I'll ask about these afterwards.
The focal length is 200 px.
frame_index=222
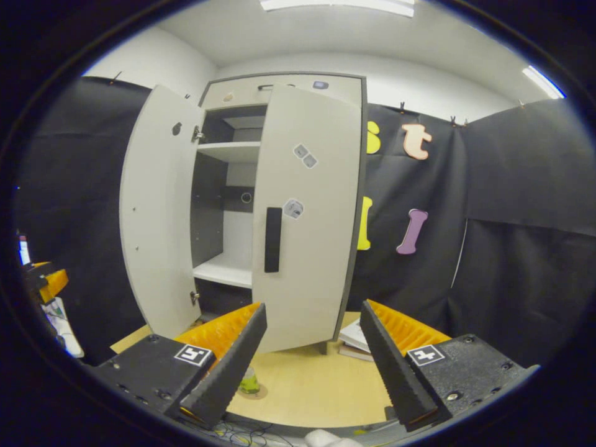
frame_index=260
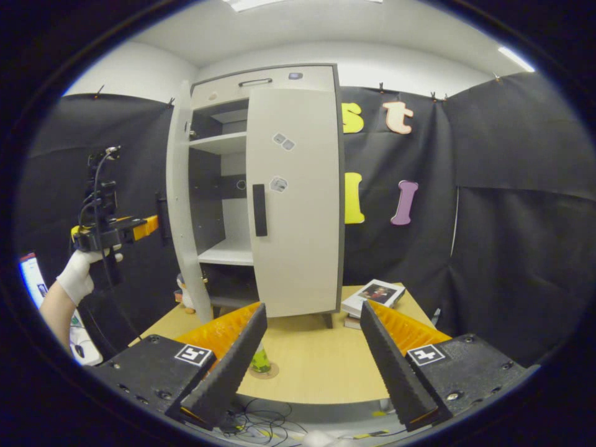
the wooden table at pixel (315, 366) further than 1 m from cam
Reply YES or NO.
NO

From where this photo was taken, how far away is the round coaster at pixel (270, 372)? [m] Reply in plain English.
0.438 m from the camera.

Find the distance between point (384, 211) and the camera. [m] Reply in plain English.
1.035 m from the camera.

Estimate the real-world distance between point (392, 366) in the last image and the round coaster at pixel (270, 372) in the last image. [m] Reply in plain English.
It comes to 0.590 m.

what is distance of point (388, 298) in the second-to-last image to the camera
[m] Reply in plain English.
The depth is 1.034 m.

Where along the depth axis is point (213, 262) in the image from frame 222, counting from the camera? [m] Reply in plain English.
Roughly 0.698 m.

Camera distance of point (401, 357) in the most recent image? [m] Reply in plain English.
The camera is 0.062 m from point (401, 357) in the most recent image.

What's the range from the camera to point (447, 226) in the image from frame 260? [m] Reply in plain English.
That's 0.969 m.

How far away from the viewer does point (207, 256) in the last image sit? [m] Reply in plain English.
0.673 m.

